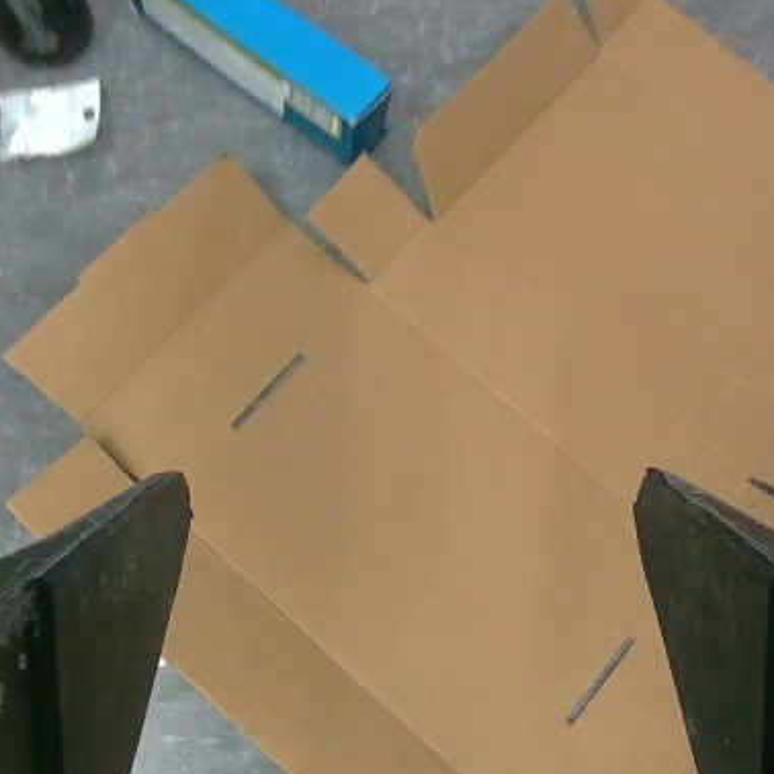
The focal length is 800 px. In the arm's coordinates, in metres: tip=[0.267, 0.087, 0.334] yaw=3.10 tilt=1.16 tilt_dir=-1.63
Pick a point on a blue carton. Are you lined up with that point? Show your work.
Blue carton: at (256, 41)
Where the gripper would land if lowered vertically: (386, 576)
Error right in the picture ≈ -0.080 m
Error up in the picture ≈ 0.314 m
Picture right, in the arm's axes = (cos(yaw), sin(yaw)) = (cos(3.10), sin(3.10)) = (-0.999, 0.042)
Picture up, in the arm's axes = (-sin(yaw), cos(yaw)) = (-0.042, -0.999)
Move = error right × picture right + error up × picture up = -0.080 × (-0.999, 0.042) + 0.314 × (-0.042, -0.999) = (0.067, -0.317) m
Target = tip + move = (0.267, 0.087) + (0.067, -0.317) = (0.334, -0.230) m
Distance to move = √(0.067² + (-0.317)²) = 0.324 m
Lined up (within 0.02 m)? 0.324 ≥ 0.02, so no
